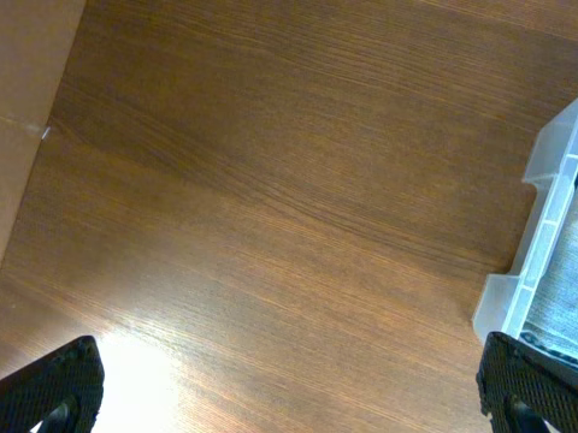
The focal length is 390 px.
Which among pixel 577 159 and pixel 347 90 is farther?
pixel 347 90

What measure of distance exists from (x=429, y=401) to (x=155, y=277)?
0.346m

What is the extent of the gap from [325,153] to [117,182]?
0.267m

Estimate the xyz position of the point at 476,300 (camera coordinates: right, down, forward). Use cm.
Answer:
(19.9, 8.9, 41.0)

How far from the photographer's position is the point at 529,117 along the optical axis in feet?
1.330

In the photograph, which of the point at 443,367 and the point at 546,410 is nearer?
the point at 546,410

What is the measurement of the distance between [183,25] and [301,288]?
0.356 m

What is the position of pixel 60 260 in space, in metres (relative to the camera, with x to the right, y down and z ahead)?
(-0.299, 0.058, 0.514)

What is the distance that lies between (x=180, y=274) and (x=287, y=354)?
0.160 metres

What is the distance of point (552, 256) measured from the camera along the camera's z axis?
1.033 feet

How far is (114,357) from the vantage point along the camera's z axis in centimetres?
49.3

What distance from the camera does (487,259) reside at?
409 millimetres

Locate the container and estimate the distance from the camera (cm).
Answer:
[559,217], 29.0 cm

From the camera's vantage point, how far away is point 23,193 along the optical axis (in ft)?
1.738

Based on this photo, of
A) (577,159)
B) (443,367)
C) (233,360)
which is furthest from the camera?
(233,360)

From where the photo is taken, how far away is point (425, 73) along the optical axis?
1.406ft

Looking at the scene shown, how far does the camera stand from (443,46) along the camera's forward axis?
0.426 m

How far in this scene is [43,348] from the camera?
515mm
